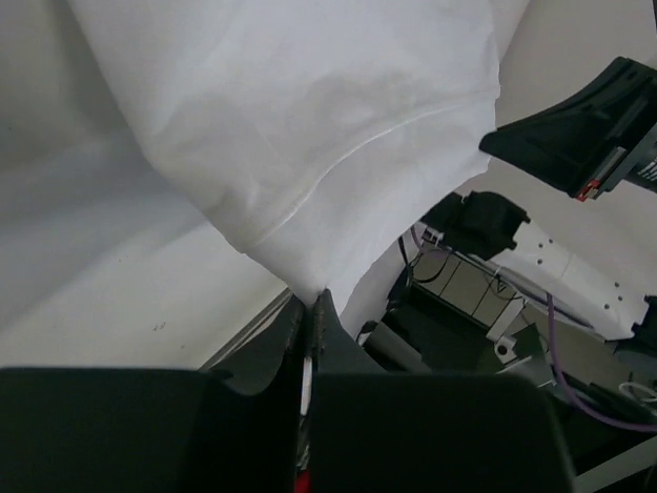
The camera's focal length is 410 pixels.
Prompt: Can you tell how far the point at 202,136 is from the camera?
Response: 13.7 centimetres

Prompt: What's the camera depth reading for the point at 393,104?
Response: 23.7 centimetres

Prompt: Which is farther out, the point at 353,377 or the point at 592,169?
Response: The point at 592,169

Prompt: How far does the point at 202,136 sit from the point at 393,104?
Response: 13.5 centimetres

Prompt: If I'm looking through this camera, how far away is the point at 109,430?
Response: 3.1 centimetres

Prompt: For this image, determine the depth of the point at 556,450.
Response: 3.0 centimetres

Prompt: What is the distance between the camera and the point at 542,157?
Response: 33.6 centimetres

